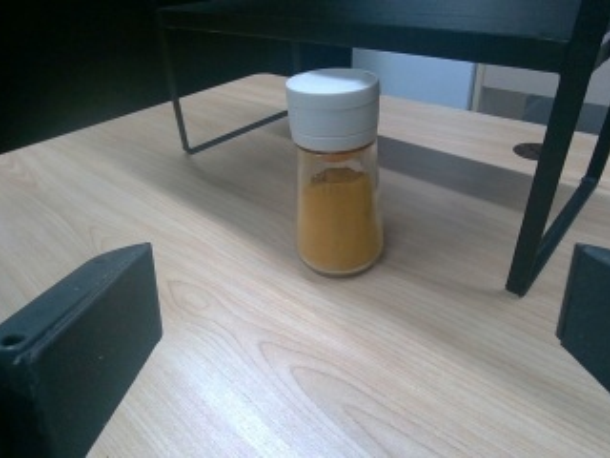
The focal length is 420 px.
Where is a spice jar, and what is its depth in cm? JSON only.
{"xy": [332, 96], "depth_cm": 26.5}
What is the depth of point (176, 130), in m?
0.675
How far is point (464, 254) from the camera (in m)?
0.367
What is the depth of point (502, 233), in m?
0.389
